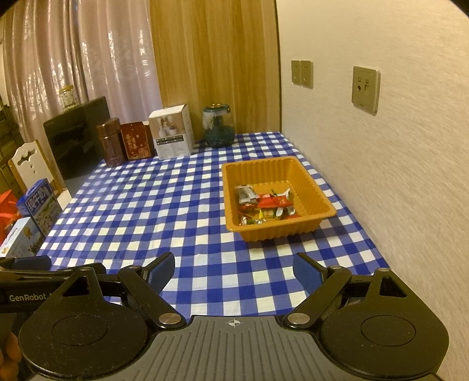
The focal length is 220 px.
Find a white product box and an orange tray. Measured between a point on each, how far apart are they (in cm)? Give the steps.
White product box: pixel (170, 124), depth ≈ 75.7 cm
Orange tray: pixel (277, 173), depth ≈ 61.9 cm
Offset across the image ≈ 41.7 cm
Depth offset = 75.7 − 61.9 = 13.8 cm
Distance = √(offset across the image² + depth offset²) = √(41.7² + 13.8²) = 43.9 cm
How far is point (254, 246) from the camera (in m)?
0.44
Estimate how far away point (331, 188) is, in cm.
58.1
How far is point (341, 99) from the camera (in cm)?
44.4
